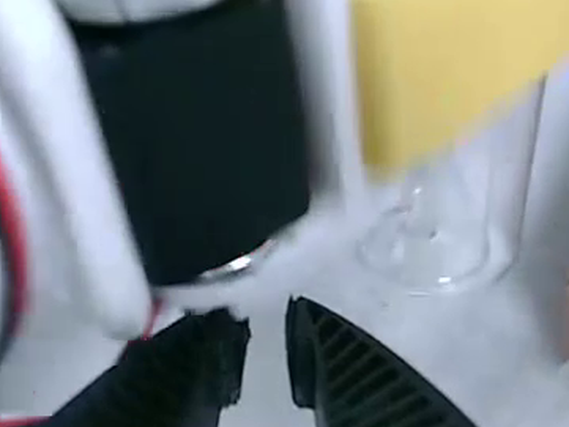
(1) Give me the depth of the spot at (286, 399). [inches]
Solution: 9.1 inches.
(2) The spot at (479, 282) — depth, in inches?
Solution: 9.2 inches.
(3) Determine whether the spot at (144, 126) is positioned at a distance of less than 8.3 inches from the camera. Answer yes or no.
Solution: Yes.
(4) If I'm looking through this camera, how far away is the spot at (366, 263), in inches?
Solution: 9.9 inches.
